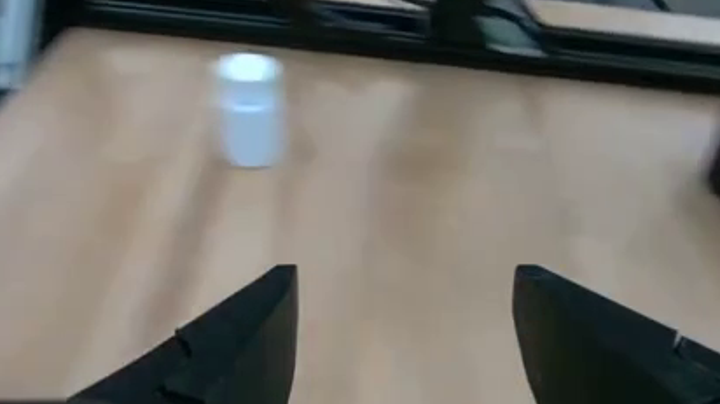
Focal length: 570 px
Please report the offset of the bottle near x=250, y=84 from the fingertips as a signed x, y, z triple in millimetres along the camera axes x right, y down, z forward.
Answer:
(-72, -85, 252)
